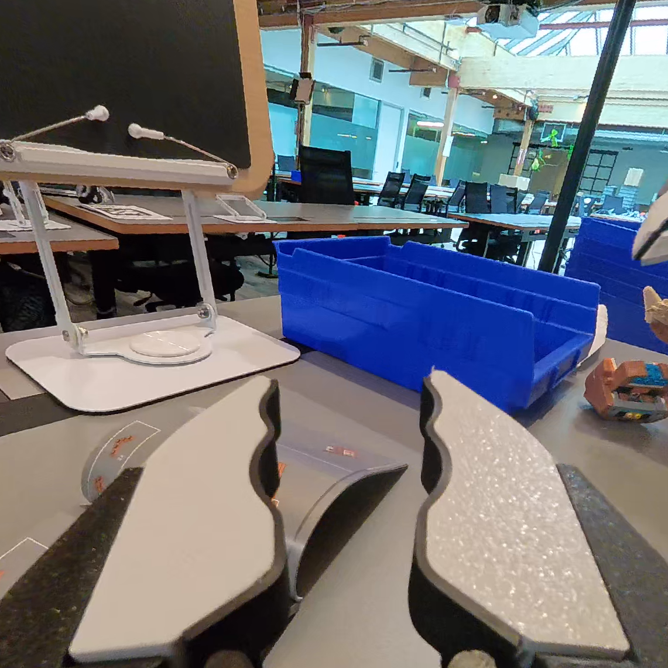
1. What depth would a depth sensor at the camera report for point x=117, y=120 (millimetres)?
432 mm
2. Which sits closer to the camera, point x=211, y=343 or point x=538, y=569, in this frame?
point x=538, y=569
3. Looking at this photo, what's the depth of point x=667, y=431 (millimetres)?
414 mm
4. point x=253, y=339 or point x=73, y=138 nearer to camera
point x=73, y=138
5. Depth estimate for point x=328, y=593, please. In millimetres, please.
206 mm
